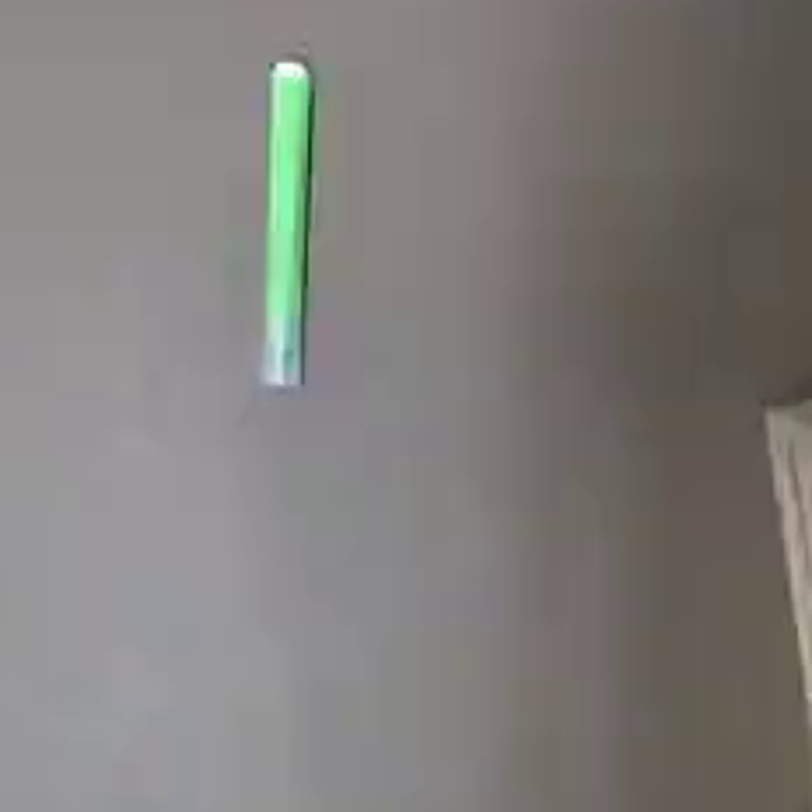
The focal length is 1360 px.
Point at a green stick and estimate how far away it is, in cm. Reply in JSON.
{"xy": [288, 85], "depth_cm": 55.4}
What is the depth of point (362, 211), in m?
0.564
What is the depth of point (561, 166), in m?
0.559
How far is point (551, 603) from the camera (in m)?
0.589
